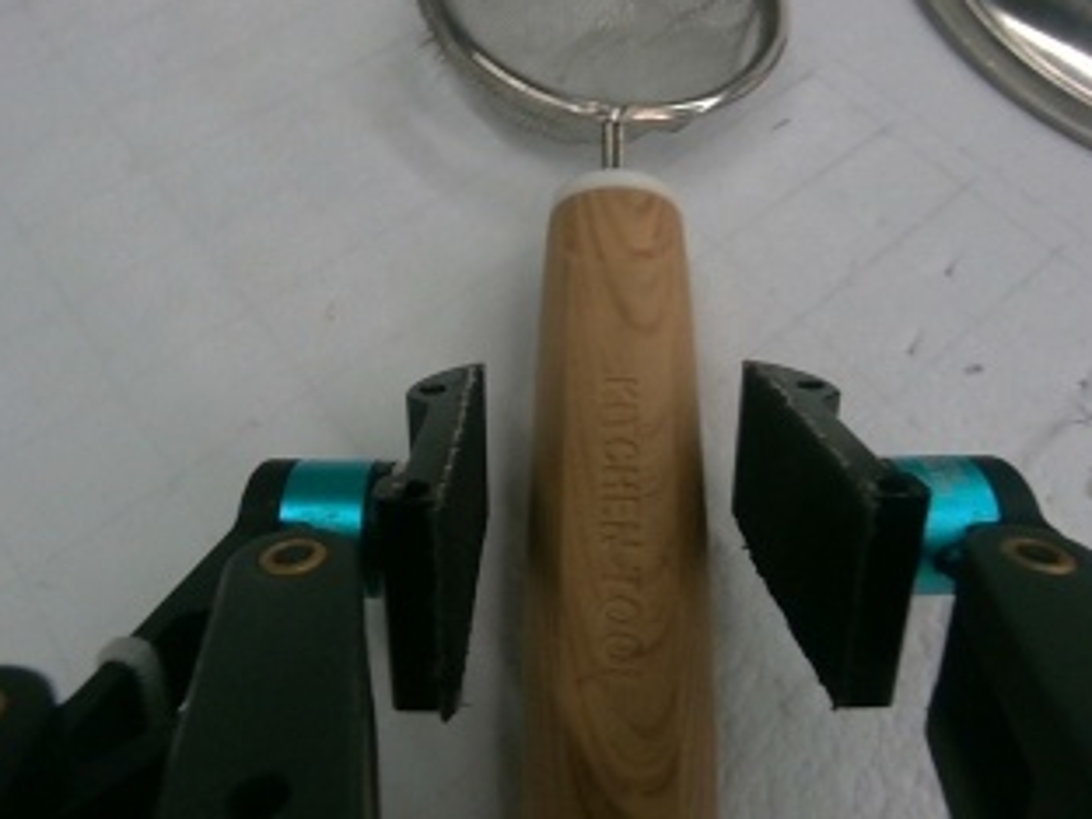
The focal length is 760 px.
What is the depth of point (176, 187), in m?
0.139
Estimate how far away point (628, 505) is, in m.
0.084
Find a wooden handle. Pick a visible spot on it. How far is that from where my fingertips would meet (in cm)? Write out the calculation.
Where the fingertips would meet: at (594, 457), depth ≈ 11.2 cm
Wooden handle: at (621, 705), depth ≈ 7.5 cm
Forward = object depth - fingertip depth = 7.5 - 11.2 = -3.7 cm
Right of the fingertips ≈ 0.0 cm
Down from the fingertips ≈ 2.2 cm
Total distance = sqrt(forward^2 + right^2 + down^2) = sqrt((-3.7)^2 + 0.0^2 + 2.2^2) = 4.3 cm
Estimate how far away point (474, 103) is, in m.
0.150
